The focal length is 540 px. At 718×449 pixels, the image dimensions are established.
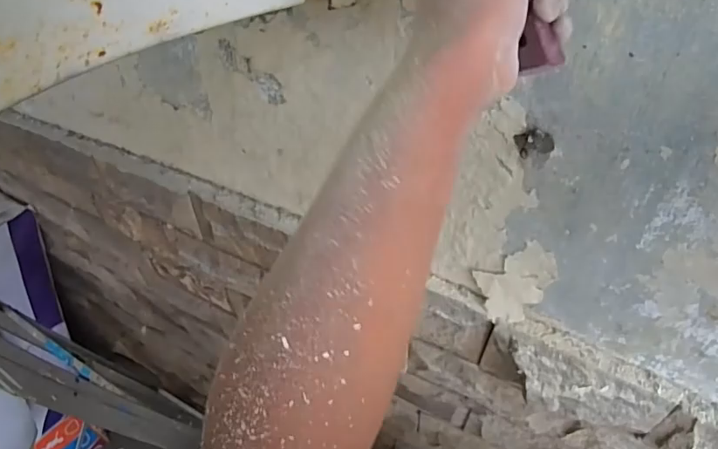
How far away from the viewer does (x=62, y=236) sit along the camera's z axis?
110.9 cm

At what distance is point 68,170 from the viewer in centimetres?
82.3

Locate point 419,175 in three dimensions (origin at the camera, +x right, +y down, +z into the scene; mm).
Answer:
(26, -22, 231)

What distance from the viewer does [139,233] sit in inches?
33.20

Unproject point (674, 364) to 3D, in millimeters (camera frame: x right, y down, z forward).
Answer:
(304, 126, 441)

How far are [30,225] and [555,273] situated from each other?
1.16 meters

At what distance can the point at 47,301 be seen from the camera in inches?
47.90

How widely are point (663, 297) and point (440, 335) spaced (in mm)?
256

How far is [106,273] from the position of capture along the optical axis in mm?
1113

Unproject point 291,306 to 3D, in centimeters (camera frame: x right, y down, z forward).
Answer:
(-2.8, 3.4, 22.3)

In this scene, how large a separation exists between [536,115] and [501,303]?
0.22 m

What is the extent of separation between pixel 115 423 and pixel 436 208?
0.53m

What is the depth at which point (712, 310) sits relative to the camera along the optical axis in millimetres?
377

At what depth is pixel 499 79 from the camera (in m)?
0.24

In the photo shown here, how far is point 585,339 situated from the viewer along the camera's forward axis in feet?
1.61

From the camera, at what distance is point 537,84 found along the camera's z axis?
1.135ft
